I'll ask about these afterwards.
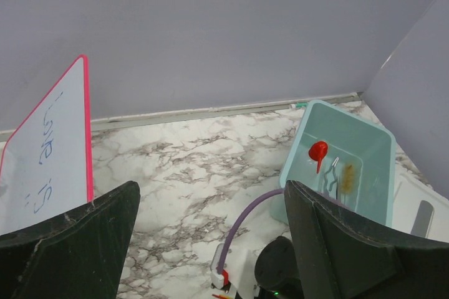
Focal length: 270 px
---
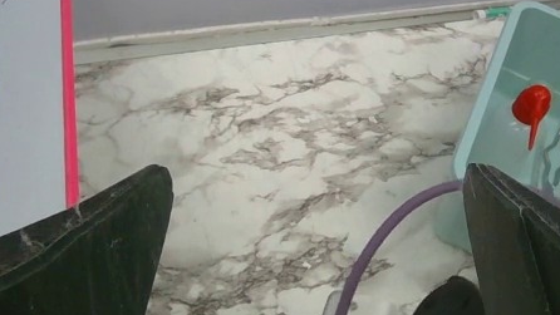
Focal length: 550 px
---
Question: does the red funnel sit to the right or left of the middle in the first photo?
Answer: right

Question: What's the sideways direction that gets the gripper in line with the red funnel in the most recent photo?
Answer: right

